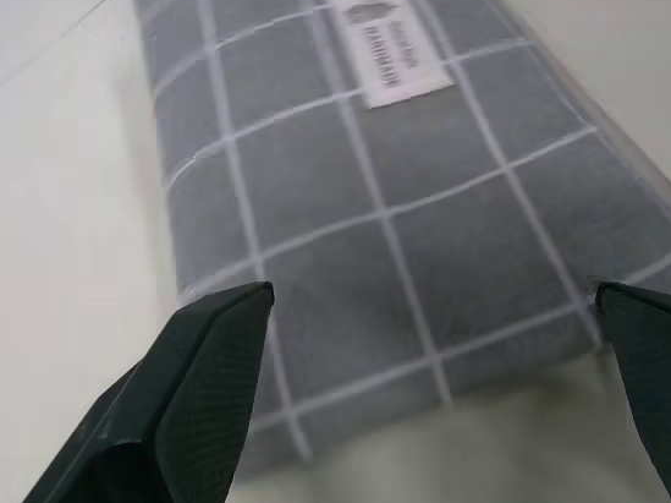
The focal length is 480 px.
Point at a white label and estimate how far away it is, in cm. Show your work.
Position in the image: (397, 66)
Edges: (350, 54), (422, 27)
Apparent size = sqrt((422 - 350)^2 + (54 - 27)^2) = 77 px
Real size ≈ 2.3 cm
Depth = focal length * real size / apparent size = 480 * 2.3 / 77 = 14.3 cm
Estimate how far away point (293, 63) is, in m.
0.141
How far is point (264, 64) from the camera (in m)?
0.143
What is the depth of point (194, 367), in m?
0.066
